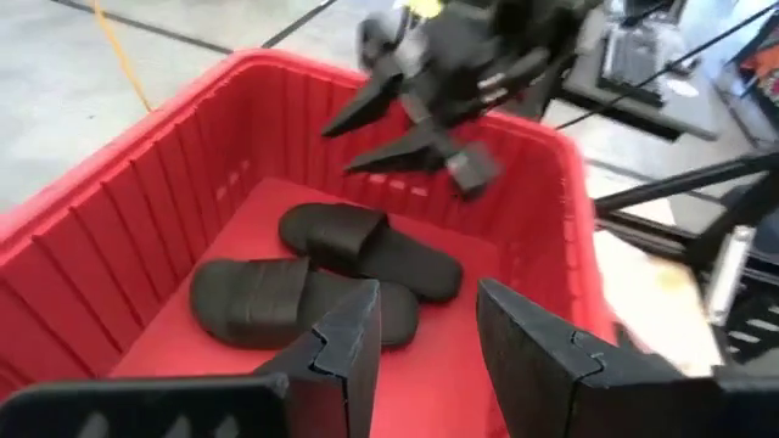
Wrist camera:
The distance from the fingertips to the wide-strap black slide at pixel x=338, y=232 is 400 millimetres.
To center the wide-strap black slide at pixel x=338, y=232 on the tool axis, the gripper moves 80 millimetres to the left and 127 millimetres down.
